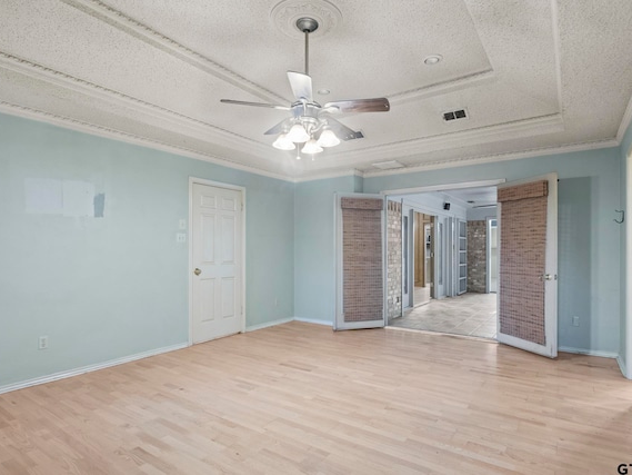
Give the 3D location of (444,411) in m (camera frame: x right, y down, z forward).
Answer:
(1.01, 1.36, 2.87)

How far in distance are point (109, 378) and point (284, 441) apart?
7.18 feet

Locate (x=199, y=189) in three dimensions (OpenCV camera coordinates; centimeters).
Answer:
(-160, -66, 507)

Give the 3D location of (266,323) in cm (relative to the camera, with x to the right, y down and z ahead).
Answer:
(-81, 140, 600)

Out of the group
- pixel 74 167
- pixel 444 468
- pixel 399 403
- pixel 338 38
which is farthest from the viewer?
pixel 74 167

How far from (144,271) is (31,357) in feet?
4.34

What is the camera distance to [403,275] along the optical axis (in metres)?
7.15

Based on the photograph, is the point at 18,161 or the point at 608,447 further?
the point at 18,161

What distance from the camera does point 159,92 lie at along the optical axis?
11.0ft

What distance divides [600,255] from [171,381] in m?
4.93

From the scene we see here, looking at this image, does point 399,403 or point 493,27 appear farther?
point 399,403

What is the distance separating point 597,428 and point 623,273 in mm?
2088

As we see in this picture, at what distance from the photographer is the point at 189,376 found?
3.72 metres

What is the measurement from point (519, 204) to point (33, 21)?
4945 millimetres

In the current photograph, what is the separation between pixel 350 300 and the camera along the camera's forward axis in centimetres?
572

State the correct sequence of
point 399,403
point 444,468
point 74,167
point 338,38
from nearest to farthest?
1. point 444,468
2. point 338,38
3. point 399,403
4. point 74,167

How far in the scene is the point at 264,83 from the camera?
3245 mm

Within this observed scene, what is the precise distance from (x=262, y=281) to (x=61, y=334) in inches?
112

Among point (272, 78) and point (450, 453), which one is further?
point (272, 78)

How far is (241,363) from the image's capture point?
13.6 feet

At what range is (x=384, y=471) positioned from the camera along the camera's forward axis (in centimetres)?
212

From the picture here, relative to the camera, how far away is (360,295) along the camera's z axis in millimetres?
5760

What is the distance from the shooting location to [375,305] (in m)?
5.84
